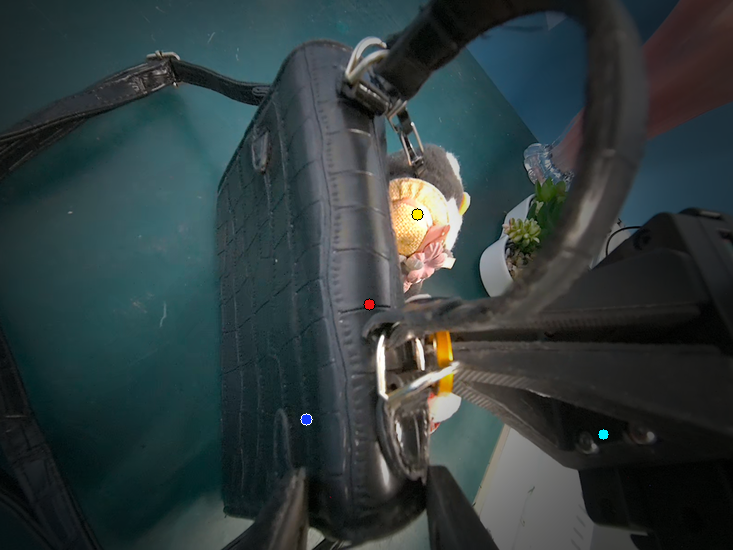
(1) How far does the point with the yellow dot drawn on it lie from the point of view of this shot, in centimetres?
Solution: 16.3 cm
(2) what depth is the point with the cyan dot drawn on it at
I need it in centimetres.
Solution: 9.2 cm
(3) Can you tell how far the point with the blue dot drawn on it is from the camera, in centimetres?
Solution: 9.7 cm
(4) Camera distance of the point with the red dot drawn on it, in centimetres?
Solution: 9.7 cm
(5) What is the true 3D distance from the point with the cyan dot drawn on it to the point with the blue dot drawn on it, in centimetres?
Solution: 9.3 cm
